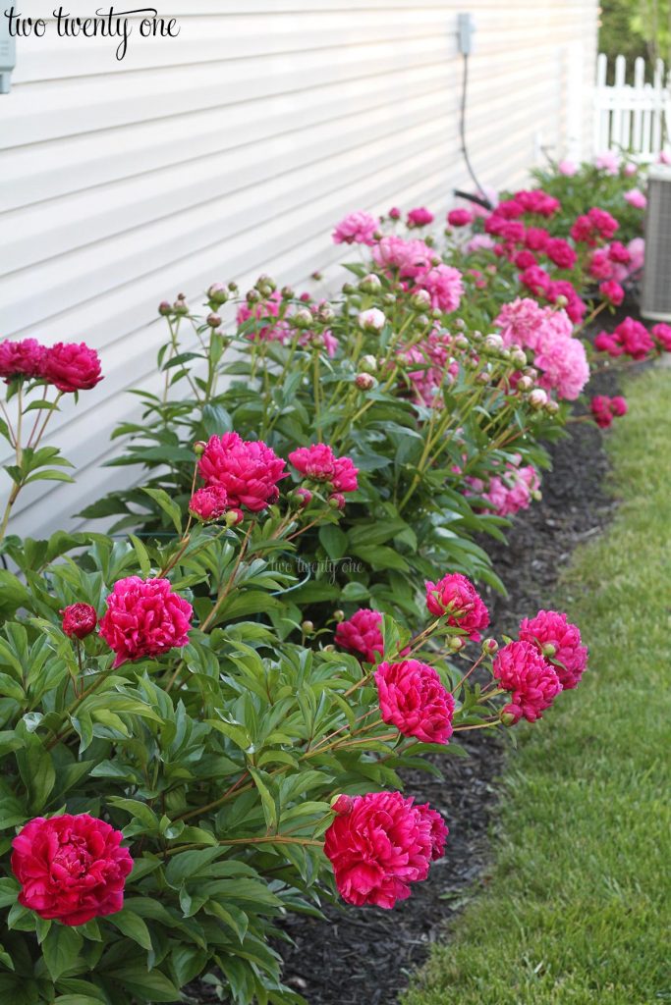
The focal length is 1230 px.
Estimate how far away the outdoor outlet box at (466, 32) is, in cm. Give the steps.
Endpoints: (466, 13), (464, 57)
Physical size ≈ 23.5 cm
Size in pixels = √((466 − 464)² + (57 − 13)²) = 44 px
Depth = focal length × physical size / size in pixels = 1230 × 23.5 / 44 = 656.9 cm
